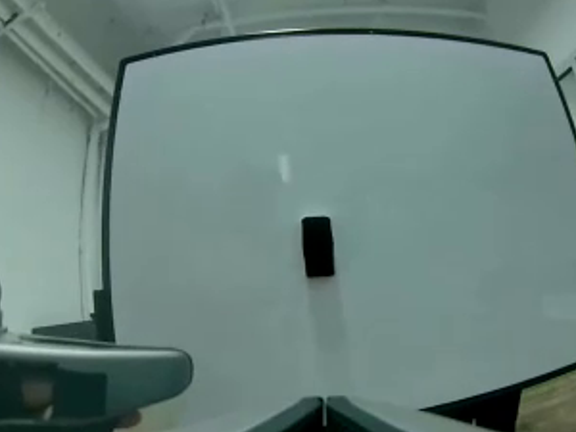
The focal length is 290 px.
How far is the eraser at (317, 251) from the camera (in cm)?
51.6
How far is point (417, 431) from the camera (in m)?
0.07
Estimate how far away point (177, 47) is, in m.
0.58
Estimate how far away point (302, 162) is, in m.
0.56
